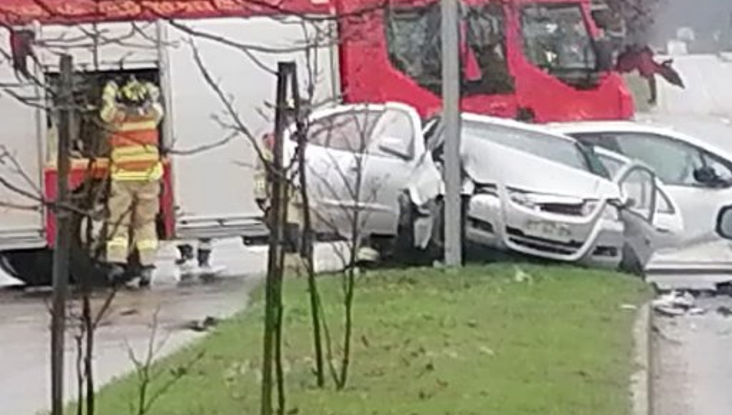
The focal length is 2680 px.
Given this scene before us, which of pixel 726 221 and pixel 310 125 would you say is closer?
pixel 726 221

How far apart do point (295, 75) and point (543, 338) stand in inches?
183

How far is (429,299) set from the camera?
64.0 feet

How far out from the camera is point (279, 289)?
11344 mm

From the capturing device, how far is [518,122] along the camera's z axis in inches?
1036

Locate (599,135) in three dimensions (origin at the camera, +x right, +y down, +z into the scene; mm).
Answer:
(2274, -702, 26027)

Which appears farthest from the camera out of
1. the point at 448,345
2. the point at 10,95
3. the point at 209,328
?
the point at 209,328

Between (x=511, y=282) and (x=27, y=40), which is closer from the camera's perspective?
(x=27, y=40)

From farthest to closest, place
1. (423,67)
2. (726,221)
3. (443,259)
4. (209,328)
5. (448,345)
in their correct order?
(423,67)
(443,259)
(209,328)
(448,345)
(726,221)

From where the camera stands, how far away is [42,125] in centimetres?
2479

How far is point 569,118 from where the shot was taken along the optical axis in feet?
101

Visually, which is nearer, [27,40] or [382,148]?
[27,40]

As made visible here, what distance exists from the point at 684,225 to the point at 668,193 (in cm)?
35

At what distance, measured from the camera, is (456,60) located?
70.2 feet

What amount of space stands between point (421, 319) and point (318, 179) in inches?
178

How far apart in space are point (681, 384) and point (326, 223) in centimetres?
454

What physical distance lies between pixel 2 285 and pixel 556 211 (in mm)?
6943

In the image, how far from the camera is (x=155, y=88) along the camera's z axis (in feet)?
80.6

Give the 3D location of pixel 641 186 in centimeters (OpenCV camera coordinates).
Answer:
(246, -19, 2393)

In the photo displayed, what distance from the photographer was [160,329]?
2026cm

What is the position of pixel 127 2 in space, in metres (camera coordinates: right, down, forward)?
(-0.57, -0.49, 6.47)

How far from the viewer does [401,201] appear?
934 inches

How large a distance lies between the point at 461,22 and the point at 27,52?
11.3 meters
